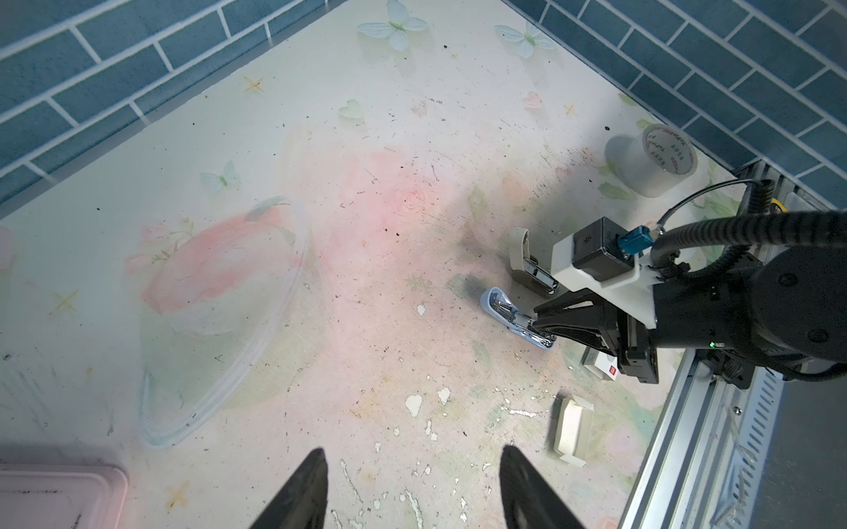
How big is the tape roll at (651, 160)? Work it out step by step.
Physical span ≈ 8.6 cm
Edges: (637, 137), (677, 184)
Span in the image = √((677 - 637)² + (184 - 137)²) = 62 px
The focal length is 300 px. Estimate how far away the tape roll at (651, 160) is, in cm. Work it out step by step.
Depth = focal length × physical span / span in the image = 300 × 8.6 / 62 = 41.6 cm
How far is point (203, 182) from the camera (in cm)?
36.3
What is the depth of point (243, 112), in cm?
40.0
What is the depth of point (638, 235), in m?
0.19
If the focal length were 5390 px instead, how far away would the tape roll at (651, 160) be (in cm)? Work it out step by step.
Depth = focal length × physical span / span in the image = 5390 × 8.6 / 62 = 747.6 cm
